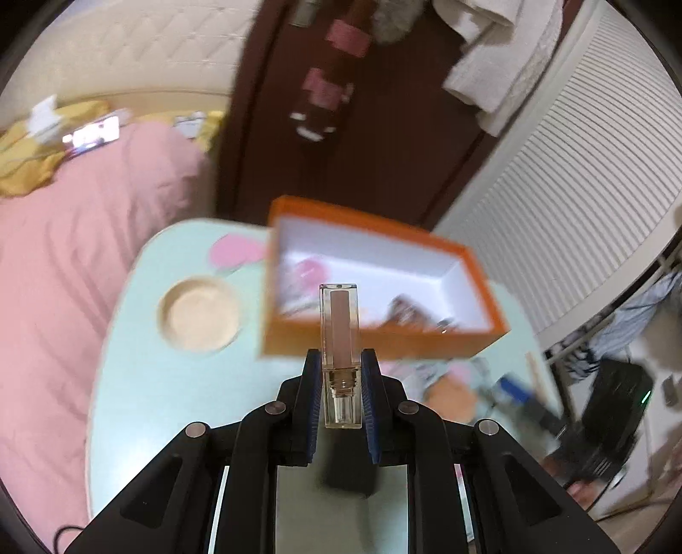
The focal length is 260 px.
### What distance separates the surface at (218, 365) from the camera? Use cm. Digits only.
18.0

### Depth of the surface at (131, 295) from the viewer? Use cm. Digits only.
17.8

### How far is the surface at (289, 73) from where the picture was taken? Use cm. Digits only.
47.5

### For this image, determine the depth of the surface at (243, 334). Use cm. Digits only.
20.3

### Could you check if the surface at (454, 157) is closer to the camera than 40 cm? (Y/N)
N.

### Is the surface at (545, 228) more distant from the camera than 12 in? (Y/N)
Y.

